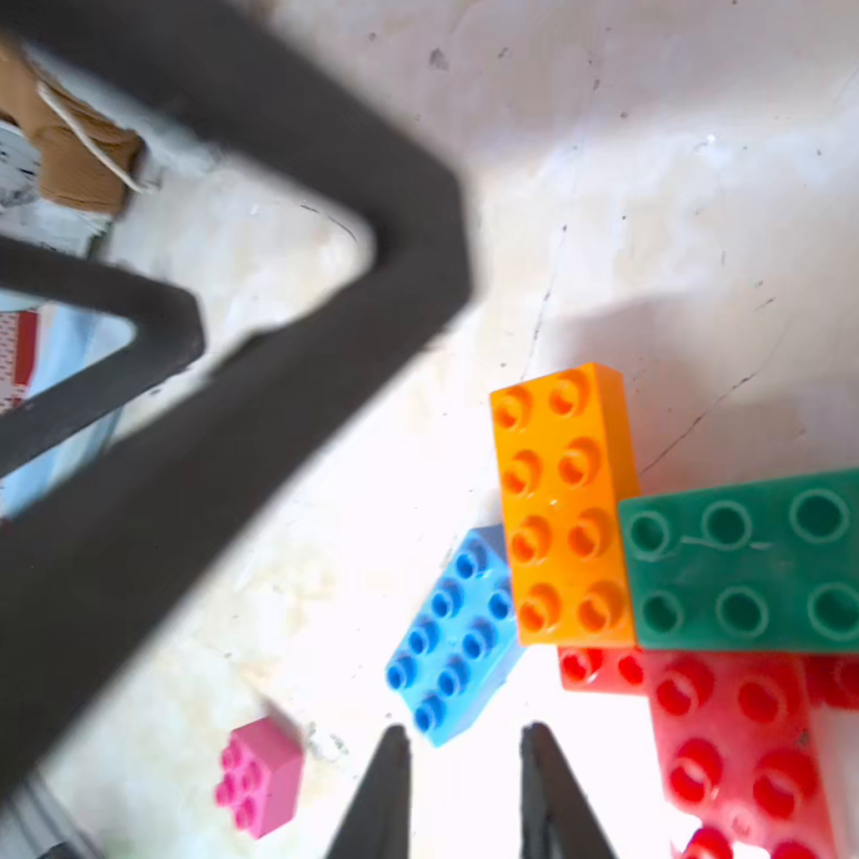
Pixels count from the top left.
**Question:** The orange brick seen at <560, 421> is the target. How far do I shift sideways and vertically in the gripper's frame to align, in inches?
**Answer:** The alignment correction needed for the orange brick seen at <560, 421> in the tool frame is 1.0 in right and 1.2 in up.

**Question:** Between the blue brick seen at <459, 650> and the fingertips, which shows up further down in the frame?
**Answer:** In the frame, the fingertips appear further down.

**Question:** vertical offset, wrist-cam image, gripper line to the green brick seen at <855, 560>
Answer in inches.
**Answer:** I'd say 1.0 in up.

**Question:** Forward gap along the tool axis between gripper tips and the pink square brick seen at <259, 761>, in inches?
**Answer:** 3.8 in along the approach axis.

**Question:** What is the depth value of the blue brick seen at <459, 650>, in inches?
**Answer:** 6.8 in or so.

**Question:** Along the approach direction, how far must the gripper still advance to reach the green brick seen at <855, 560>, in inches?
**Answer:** Still 0.8 in.

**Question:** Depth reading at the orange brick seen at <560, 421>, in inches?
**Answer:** It's roughly 5.5 in from the lens.

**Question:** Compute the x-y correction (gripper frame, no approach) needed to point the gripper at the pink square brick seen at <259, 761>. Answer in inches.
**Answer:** The gripper should go 3.3 in left and 5.3 in down.

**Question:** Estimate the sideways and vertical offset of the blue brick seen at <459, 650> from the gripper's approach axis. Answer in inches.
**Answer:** In gripper coordinates, pointing the fingers straight at the blue brick seen at <459, 650> calls for a shift of 0.1 in right and 1.7 in down.

